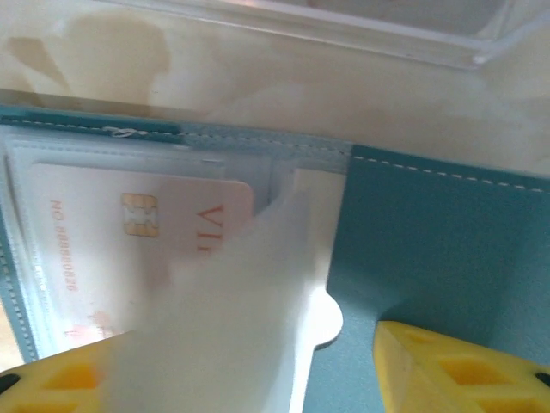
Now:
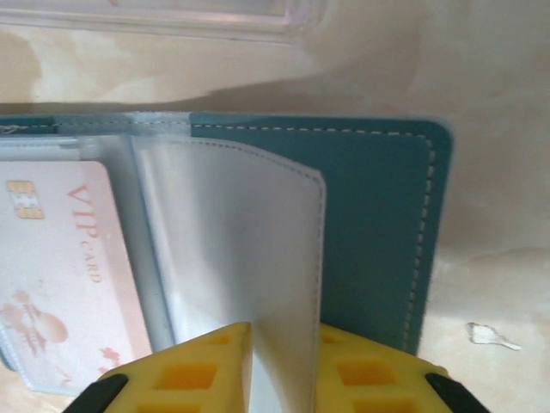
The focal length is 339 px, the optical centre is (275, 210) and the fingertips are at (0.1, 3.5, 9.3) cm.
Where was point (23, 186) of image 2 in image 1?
[142, 200]
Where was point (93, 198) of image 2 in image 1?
[226, 220]
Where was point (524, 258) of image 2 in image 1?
out of view
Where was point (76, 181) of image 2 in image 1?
[211, 202]
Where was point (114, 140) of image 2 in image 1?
[253, 160]
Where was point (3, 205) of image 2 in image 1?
[110, 218]
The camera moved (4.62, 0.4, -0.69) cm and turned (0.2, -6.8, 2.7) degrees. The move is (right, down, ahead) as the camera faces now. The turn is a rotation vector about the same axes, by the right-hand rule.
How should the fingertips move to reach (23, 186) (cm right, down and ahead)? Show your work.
Same point in image 1: (142, 200)
Lens distortion: small
Without the rotation = (142, 200) rotated by (-0.2, 6.8, -2.7) degrees = (186, 207)
Disparity in x = 186 - 23 = 163 px
Pixels from centre = 186 - 275 = -89 px
Depth = (focal length * move right - pixels from centre * move ahead) / disparity = (339 * 4.62 - (-89) * (-0.69)) / 163 = (1566.18 - 61.41) / 163 = 1504.77 / 163 = 9.2 cm
Right of the camera = (x - centre x) * depth / focal length = (23 - 275) * 9.2 / 339 = -6.8 cm
Down from the camera = (y - centre y) * depth / focal length = (186 - 210) * 9.2 / 339 = -0.7 cm
Offset = (right, down, depth) - fingertips = (-6.8, -0.7, 9.2) - (0.1, 3.5, 9.3) = (-6.9, -4.2, -0.1) cm
If I closed now, would that point be between the fingertips? no
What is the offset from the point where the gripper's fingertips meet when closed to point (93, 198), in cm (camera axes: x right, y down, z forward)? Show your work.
Same point in image 1: (226, 220)
Lens distortion: small
Without the rotation = (226, 220) rotated by (-0.2, 6.8, -2.7) degrees = (267, 222)
Disparity in x = 267 - 93 = 174 px
Pixels from centre = 267 - 275 = -8 px
Depth = (focal length * move right - pixels from centre * move ahead) / disparity = (339 * 4.62 - (-8) * (-0.69)) / 174 = (1566.18 - 5.52) / 174 = 1560.66 / 174 = 9.0 cm
Right of the camera = (x - centre x) * depth / focal length = (93 - 275) * 9.0 / 339 = -4.8 cm
Down from the camera = (y - centre y) * depth / focal length = (198 - 210) * 9.0 / 339 = -0.3 cm
Offset = (right, down, depth) - fingertips = (-4.8, -0.3, 9.0) - (0.1, 3.5, 9.3) = (-4.9, -3.8, -0.3) cm
If I closed now, would that point be between the fingertips? no
